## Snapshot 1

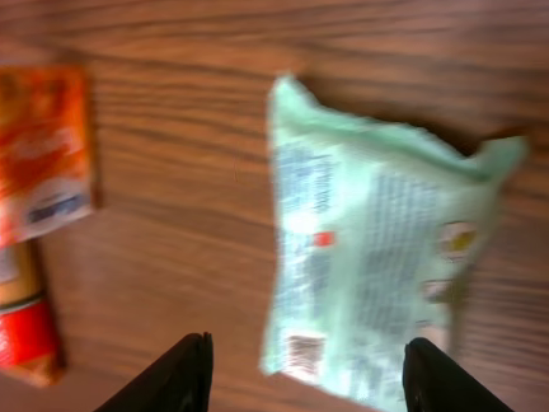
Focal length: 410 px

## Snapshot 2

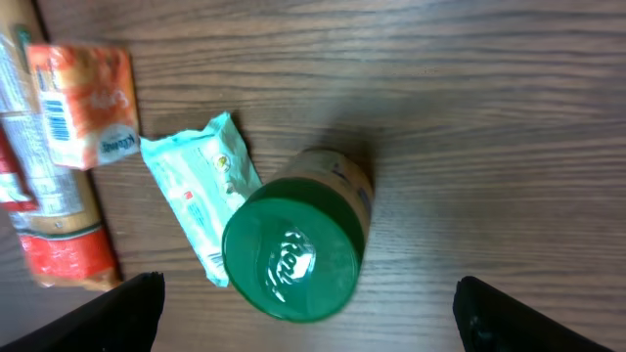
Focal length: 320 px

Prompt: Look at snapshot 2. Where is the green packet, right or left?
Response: left

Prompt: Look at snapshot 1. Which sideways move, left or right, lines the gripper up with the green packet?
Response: right

